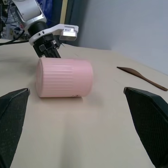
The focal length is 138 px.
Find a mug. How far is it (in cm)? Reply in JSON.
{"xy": [64, 82], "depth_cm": 24.5}
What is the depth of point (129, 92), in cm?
9.7
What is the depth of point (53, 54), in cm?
31.3
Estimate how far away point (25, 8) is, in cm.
29.0
